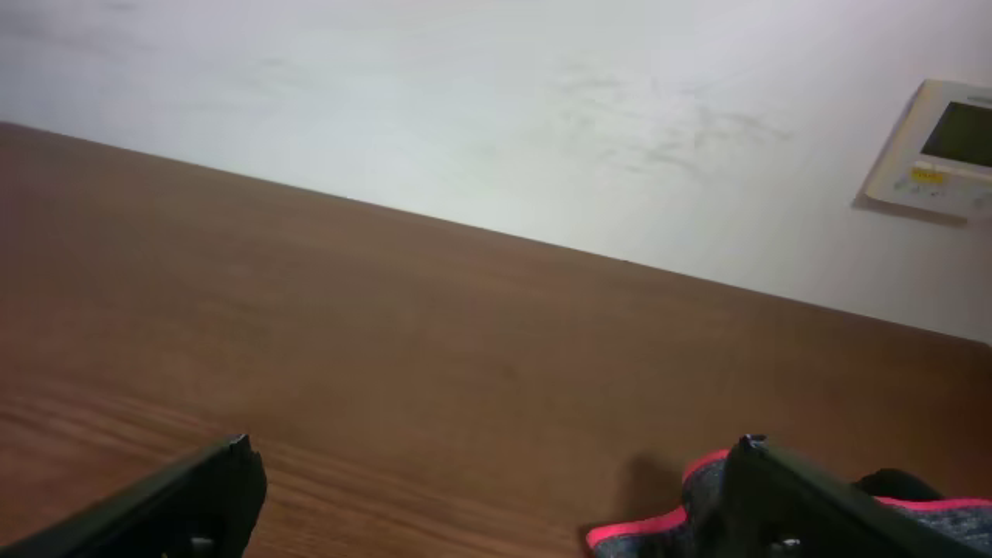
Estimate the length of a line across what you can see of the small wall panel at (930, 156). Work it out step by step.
Physical size ≈ 14.2 cm
Edge pixels: (921, 217), (943, 82)
Apparent size = sqrt((943 - 921)^2 + (217 - 82)^2) = 137 px
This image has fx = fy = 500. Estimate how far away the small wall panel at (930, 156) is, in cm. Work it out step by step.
Depth = focal length * physical size / apparent size = 500 * 14.2 / 137 = 51.8 cm
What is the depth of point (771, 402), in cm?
42.4
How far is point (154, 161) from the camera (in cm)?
63.2
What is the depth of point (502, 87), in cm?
55.4
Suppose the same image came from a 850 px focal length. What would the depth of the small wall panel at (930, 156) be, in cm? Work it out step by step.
Depth = focal length * physical size / apparent size = 850 * 14.2 / 137 = 88.1 cm
